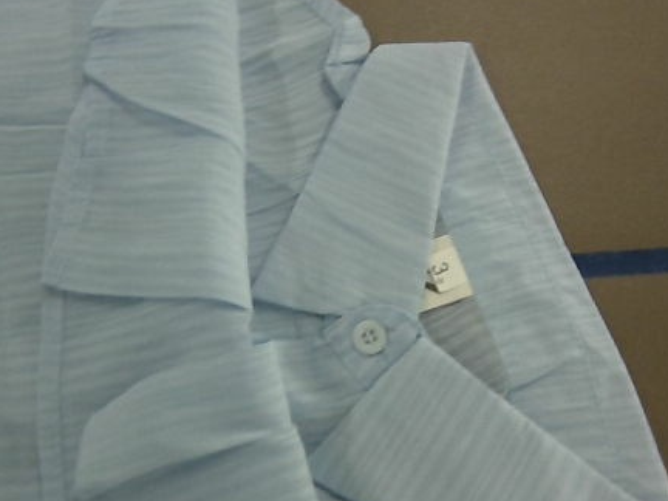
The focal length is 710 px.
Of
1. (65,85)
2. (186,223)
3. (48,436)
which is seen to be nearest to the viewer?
(48,436)

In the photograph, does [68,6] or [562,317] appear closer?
[562,317]

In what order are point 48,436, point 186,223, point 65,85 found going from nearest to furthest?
point 48,436 → point 186,223 → point 65,85

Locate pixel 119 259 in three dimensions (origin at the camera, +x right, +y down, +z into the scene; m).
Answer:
(-0.080, 0.003, 0.264)

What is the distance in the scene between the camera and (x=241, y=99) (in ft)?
0.952

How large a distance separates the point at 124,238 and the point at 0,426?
0.258 ft

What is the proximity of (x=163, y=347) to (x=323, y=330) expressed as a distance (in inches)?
2.27

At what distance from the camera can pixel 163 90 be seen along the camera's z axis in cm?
29.0

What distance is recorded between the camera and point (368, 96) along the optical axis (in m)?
0.291

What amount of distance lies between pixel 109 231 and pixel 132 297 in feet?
0.095

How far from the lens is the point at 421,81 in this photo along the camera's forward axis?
0.295 metres

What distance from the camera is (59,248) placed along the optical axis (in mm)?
265

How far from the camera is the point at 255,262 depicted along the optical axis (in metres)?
0.266

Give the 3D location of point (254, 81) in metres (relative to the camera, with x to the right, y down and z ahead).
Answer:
(-0.033, -0.070, 0.294)

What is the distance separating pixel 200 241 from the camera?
26.7 cm

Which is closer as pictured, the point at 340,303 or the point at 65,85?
the point at 340,303

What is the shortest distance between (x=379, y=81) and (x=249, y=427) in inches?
5.80

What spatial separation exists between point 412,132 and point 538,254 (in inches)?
2.69

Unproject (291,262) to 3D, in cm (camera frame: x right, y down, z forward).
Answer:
(-1.6, 0.4, 26.5)

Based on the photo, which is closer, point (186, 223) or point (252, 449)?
point (252, 449)

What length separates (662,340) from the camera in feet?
0.862

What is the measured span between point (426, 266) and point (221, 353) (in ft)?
0.265

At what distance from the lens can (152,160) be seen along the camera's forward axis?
0.914ft
